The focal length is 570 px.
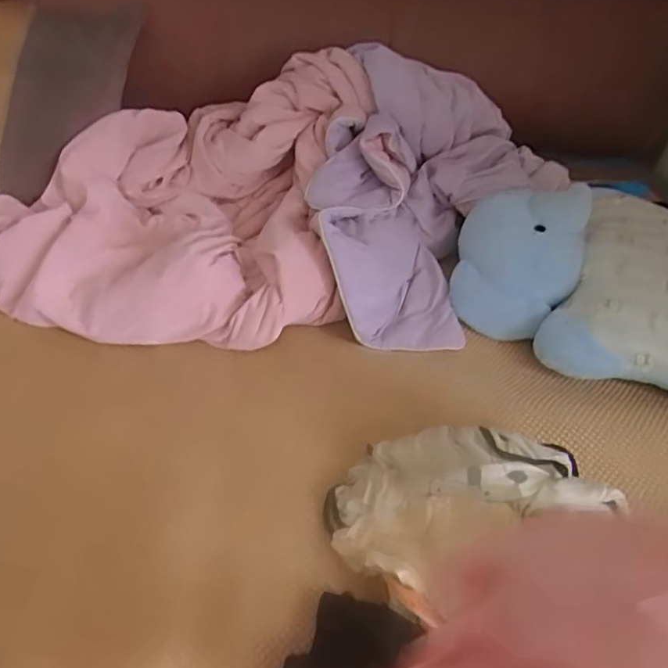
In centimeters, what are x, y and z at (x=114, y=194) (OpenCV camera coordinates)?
(-32.3, -20.6, 84.1)

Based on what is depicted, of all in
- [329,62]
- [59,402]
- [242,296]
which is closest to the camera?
[242,296]

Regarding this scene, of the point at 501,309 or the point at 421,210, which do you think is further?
the point at 421,210

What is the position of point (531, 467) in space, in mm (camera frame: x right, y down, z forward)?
(186, 126, 537)

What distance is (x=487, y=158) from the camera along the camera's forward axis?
0.905m

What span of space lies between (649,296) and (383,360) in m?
0.348

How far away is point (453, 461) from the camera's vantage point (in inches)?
22.10

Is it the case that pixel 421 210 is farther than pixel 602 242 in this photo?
Yes

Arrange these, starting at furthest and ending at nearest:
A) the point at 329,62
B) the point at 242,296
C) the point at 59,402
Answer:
the point at 329,62 > the point at 59,402 > the point at 242,296

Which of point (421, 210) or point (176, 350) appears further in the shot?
point (421, 210)

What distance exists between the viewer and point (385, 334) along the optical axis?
0.766 metres

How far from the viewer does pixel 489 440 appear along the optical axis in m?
0.576

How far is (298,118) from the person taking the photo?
916 millimetres

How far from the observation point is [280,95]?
3.054 feet

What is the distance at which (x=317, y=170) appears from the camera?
873 mm

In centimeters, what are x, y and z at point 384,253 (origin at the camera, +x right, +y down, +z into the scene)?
(7.2, -11.4, 81.1)

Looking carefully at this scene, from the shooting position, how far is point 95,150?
88.5 centimetres

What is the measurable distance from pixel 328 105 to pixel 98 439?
2.051 feet

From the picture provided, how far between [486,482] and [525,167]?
0.607 meters

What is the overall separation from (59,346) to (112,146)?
0.330 meters

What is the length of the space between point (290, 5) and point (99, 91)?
366 mm

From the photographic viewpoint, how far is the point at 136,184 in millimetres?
883

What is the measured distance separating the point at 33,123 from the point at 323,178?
54.9 centimetres
